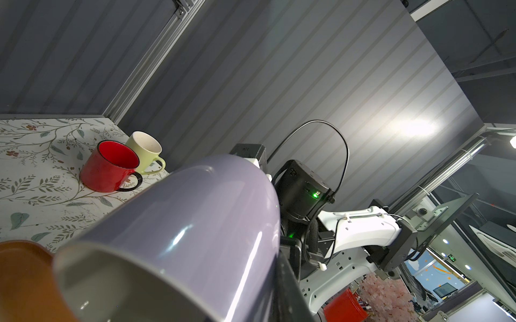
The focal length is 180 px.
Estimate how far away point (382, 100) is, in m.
0.641
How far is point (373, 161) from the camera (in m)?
0.690
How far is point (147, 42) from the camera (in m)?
0.578
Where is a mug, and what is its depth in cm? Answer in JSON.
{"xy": [115, 170], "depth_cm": 40.0}
